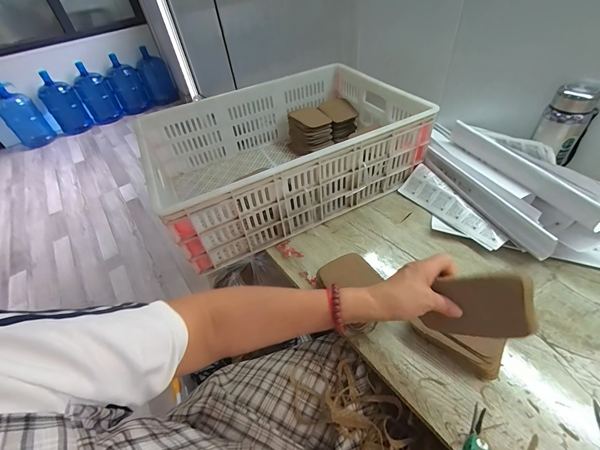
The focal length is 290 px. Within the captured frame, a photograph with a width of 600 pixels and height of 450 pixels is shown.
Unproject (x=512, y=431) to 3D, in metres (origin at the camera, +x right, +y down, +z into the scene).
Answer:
(0.274, 0.265, 0.367)

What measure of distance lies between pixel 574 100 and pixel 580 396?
1.644 feet

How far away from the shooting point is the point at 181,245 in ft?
1.693

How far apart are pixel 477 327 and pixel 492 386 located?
0.130m

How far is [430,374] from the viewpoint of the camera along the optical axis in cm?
42.3

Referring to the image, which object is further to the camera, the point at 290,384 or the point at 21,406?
the point at 290,384

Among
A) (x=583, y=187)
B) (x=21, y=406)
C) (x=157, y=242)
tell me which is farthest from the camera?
(x=157, y=242)

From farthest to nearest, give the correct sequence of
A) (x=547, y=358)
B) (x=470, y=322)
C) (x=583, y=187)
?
(x=583, y=187) > (x=547, y=358) > (x=470, y=322)

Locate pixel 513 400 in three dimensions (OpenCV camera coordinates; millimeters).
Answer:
(294, 240, 391)

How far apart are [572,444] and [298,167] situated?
21.20 inches

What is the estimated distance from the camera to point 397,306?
323 millimetres

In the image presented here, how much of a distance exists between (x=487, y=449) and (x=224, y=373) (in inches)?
15.82

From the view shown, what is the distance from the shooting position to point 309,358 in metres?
0.486

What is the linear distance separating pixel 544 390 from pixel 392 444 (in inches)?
8.79

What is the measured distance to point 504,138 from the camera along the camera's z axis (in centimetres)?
65.0

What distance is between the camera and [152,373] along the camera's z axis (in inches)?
9.60

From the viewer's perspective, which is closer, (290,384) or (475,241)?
(290,384)

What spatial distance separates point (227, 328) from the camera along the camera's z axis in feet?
1.038

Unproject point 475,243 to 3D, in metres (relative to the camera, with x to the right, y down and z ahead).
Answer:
(0.353, 0.038, 0.575)

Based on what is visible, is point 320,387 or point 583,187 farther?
point 583,187

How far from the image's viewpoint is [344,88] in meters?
0.909

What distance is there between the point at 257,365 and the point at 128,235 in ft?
5.140

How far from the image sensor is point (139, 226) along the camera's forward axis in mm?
1745
